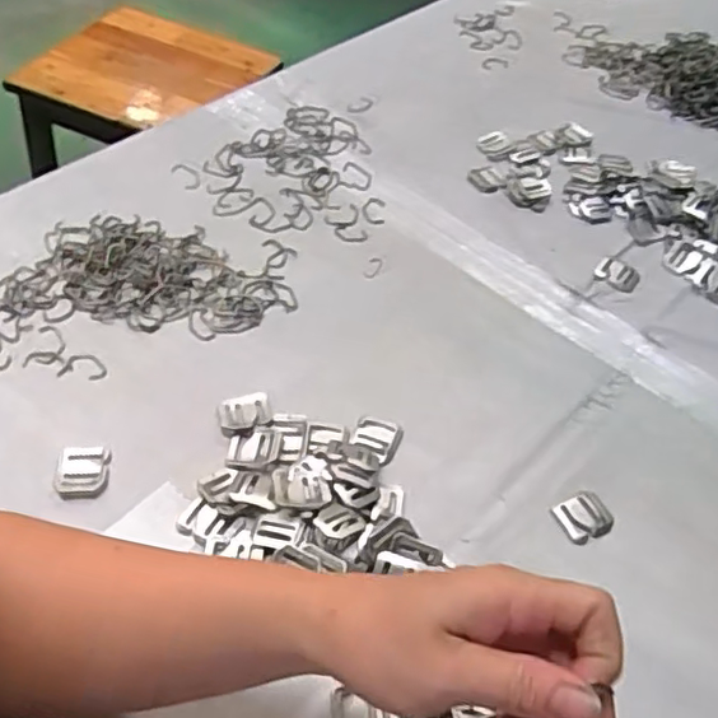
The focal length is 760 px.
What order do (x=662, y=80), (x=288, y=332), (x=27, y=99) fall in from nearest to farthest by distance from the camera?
(x=288, y=332)
(x=662, y=80)
(x=27, y=99)

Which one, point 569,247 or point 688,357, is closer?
point 688,357

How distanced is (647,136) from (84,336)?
1.967ft

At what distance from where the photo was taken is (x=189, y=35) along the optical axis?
3.877 feet

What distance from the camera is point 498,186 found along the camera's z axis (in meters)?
0.73

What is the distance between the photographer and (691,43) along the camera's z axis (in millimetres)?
958

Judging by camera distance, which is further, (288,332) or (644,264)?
(644,264)

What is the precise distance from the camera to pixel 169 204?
0.67 metres

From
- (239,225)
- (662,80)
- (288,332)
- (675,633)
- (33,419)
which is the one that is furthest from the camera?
(662,80)

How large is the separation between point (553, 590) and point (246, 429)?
0.27 metres

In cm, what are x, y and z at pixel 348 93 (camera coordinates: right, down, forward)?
(-1.1, -28.1, 80.7)

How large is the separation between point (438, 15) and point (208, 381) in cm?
65.0

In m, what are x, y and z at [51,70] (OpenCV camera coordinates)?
(-0.444, -0.416, 1.097)

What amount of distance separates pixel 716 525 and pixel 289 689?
0.958 ft

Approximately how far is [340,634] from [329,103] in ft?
2.05

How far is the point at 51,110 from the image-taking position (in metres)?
1.08

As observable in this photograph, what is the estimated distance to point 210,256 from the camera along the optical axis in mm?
620

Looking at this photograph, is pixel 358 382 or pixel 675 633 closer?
pixel 675 633

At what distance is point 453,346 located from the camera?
1.905ft

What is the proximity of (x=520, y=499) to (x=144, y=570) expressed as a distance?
0.841ft

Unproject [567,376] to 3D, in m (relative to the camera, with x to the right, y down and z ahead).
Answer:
(0.156, 0.013, 0.573)

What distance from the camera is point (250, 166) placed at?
0.71 m

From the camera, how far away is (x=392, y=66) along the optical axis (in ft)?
2.86
